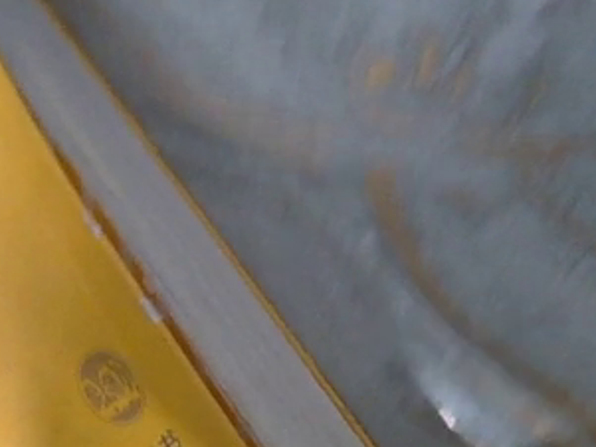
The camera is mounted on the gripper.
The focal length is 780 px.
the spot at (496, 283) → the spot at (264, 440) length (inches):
1.2
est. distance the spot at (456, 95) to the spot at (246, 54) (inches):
0.9
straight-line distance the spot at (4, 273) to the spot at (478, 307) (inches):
2.3
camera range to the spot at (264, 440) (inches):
3.5
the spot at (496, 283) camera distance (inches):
3.5
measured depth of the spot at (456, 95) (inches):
3.3
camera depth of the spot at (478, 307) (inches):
3.5
